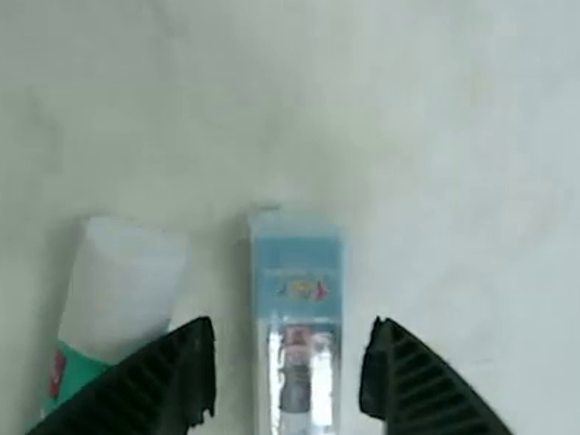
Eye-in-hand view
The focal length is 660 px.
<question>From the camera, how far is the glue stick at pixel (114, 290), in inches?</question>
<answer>about 4.8 in</answer>
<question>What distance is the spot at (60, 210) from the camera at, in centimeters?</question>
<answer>about 12.8 cm</answer>
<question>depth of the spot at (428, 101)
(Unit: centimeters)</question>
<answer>about 13.0 cm</answer>
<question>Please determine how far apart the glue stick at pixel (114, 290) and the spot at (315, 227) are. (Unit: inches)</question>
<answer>about 1.6 in</answer>
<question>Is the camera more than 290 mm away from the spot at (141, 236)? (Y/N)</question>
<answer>N</answer>
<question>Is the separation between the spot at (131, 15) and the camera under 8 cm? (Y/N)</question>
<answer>N</answer>
